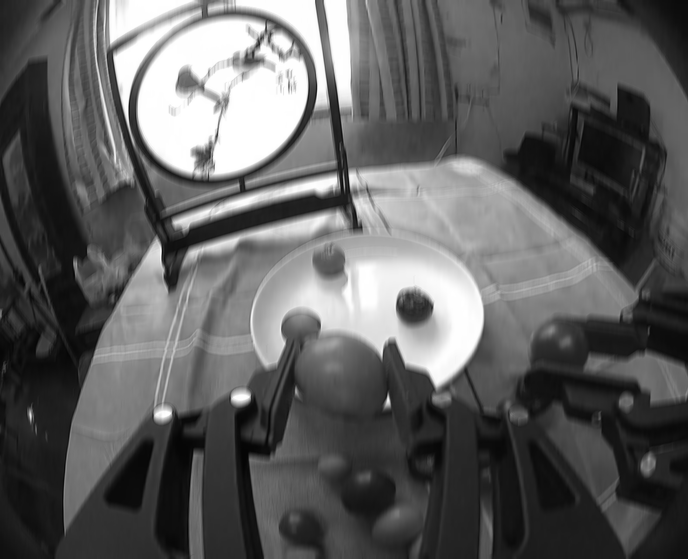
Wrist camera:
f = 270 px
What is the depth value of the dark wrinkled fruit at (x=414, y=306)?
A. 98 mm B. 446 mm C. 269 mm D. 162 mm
C. 269 mm
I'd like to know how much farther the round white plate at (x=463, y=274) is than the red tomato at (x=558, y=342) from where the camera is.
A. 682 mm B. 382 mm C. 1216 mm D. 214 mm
D. 214 mm
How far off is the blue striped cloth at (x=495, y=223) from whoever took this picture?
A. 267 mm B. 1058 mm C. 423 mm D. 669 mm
C. 423 mm
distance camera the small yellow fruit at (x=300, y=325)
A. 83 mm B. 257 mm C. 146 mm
B. 257 mm
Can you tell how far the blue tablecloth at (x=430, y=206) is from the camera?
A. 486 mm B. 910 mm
A. 486 mm
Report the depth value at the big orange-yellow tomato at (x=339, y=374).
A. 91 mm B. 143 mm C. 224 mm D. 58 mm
A. 91 mm
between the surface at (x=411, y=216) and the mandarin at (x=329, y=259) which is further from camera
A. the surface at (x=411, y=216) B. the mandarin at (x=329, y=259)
A. the surface at (x=411, y=216)
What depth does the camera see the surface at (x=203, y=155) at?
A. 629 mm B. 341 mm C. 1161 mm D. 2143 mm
B. 341 mm
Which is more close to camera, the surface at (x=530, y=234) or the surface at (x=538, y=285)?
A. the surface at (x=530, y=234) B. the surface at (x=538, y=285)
B. the surface at (x=538, y=285)
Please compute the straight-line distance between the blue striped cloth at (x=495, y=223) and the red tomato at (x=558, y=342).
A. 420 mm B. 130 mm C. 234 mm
A. 420 mm
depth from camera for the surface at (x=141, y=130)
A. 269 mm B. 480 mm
A. 269 mm
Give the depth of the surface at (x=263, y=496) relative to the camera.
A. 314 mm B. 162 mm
B. 162 mm
